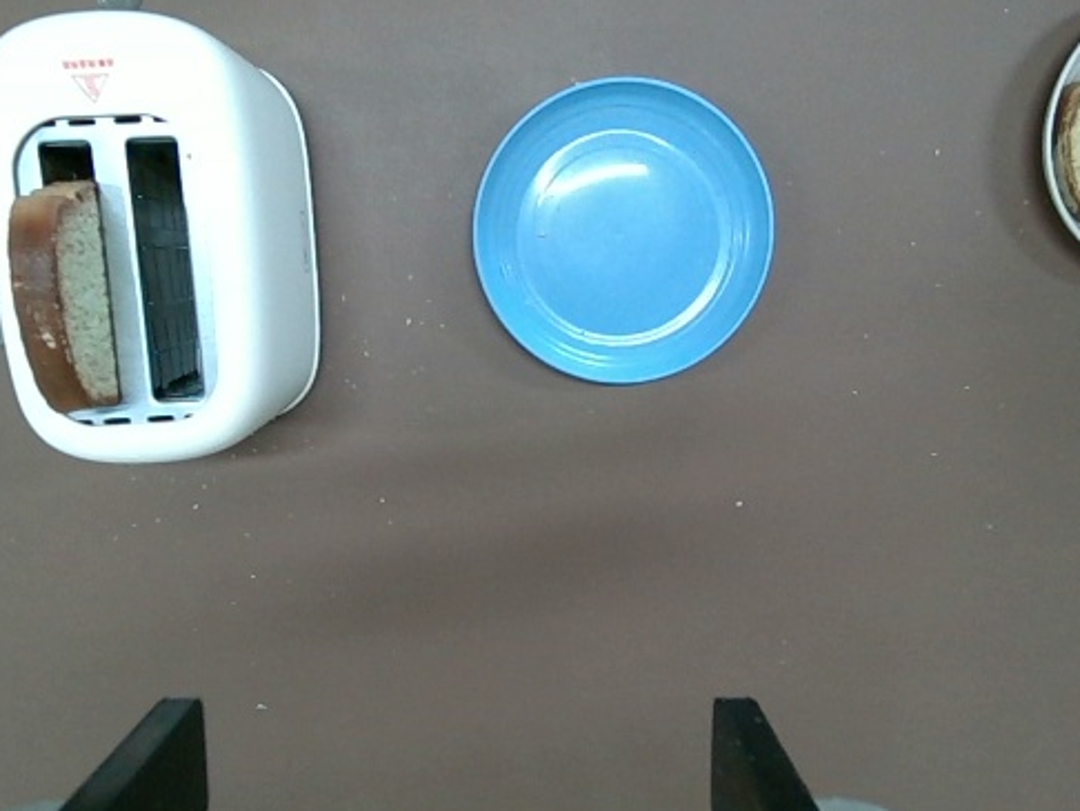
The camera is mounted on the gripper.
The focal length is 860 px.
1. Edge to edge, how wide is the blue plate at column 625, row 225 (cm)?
Looks like 19.8cm.
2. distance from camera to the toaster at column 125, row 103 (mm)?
Estimated at 408mm.
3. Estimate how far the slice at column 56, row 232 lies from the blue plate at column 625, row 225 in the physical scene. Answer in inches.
Straight line: 13.7in.
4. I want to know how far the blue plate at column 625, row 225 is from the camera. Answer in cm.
Roughly 58.2cm from the viewpoint.
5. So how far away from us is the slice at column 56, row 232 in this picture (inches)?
The depth is 14.5in.
